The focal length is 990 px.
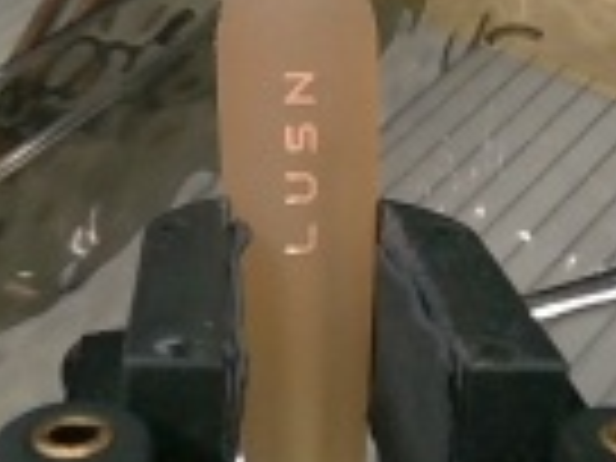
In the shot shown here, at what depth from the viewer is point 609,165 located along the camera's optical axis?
0.283m

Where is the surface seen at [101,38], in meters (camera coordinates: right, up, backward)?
(-0.050, 0.046, -0.232)

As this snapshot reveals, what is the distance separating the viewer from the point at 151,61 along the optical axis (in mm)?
212

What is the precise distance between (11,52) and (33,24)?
0.044ft

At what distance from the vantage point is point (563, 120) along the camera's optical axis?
0.297 m

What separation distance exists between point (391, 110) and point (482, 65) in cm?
3.6

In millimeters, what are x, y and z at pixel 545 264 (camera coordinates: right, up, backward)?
(60, -9, -262)

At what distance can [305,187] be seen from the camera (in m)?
0.091

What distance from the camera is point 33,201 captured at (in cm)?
20.4

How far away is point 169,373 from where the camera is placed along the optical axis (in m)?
0.067

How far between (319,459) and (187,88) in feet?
0.491

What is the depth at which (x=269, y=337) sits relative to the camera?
3.52 inches

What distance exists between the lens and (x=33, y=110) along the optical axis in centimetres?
22.7

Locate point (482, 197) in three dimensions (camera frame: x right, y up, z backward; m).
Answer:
(0.047, 0.010, -0.279)

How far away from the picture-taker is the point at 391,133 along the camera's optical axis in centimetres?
30.0
